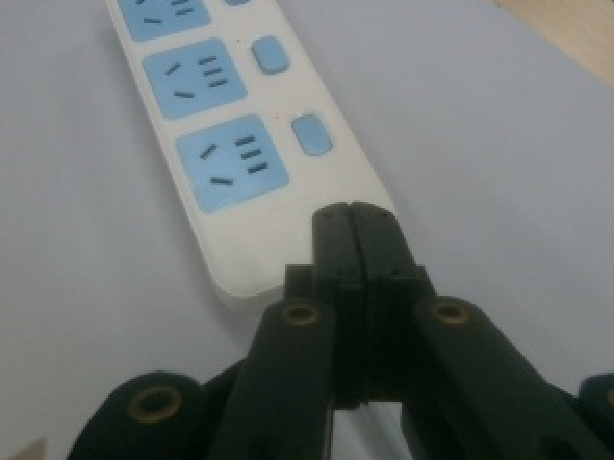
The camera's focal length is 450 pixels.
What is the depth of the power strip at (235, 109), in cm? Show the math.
Actual size ≈ 7.1 cm
Edge pixels: (164, 151), (312, 66)
Size in pixels = √((312 - 164)² + (151 - 66)²) = 171 px
Depth = focal length · actual size / size in pixels = 450 · 7.1 / 171 = 18.7 cm
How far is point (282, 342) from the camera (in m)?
0.066
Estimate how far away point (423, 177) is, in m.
0.209
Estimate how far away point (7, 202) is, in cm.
18.5
